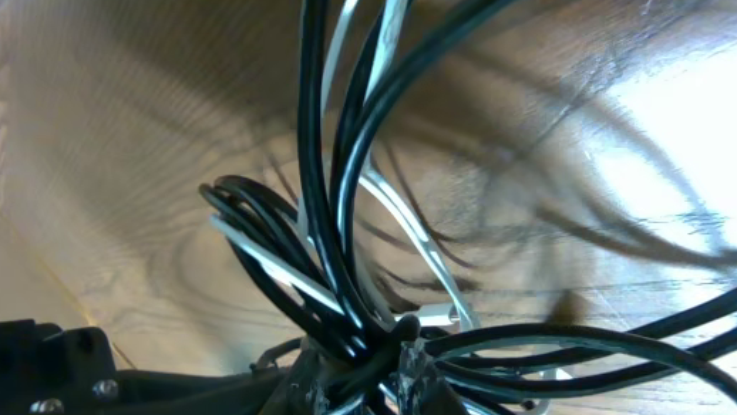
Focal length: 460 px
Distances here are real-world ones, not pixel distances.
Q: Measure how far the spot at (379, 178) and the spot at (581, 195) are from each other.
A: 7.1 cm
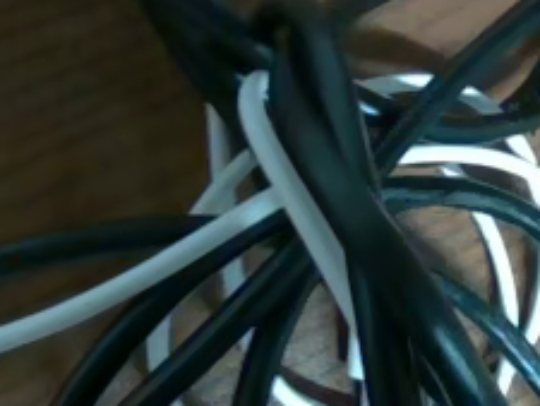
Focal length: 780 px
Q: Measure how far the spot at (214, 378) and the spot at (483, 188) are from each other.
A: 5.8 cm
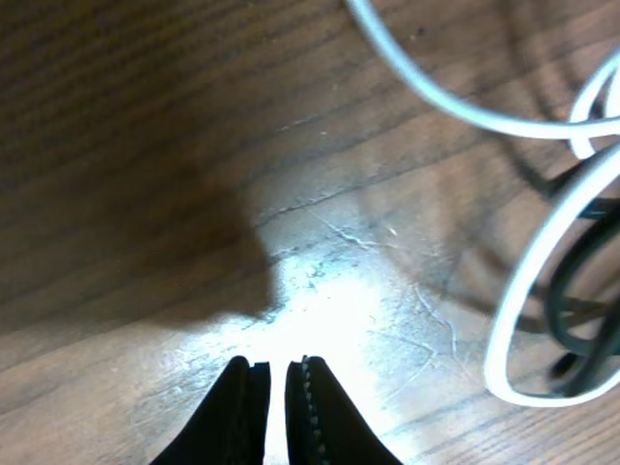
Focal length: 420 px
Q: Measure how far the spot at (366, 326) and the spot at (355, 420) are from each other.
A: 5.7 cm
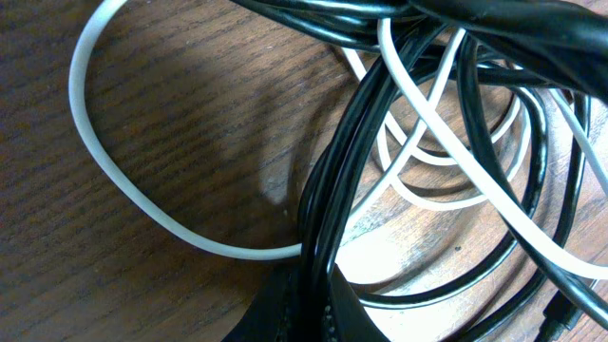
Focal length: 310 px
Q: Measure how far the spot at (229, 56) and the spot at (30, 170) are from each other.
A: 5.7 cm
